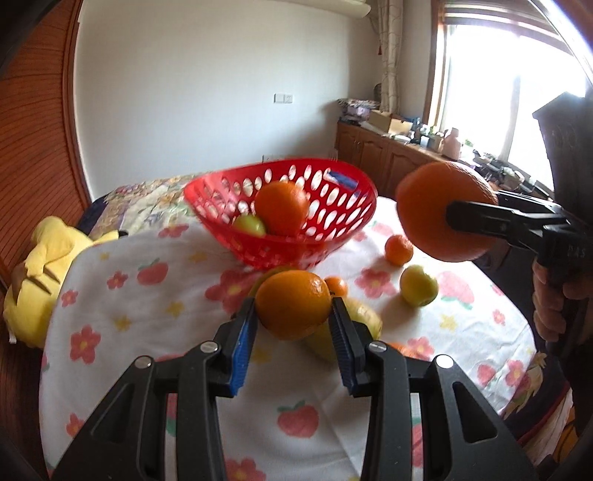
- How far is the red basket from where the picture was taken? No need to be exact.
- 303mm
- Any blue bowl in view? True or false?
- false
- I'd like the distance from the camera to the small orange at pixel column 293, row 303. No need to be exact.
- 98mm
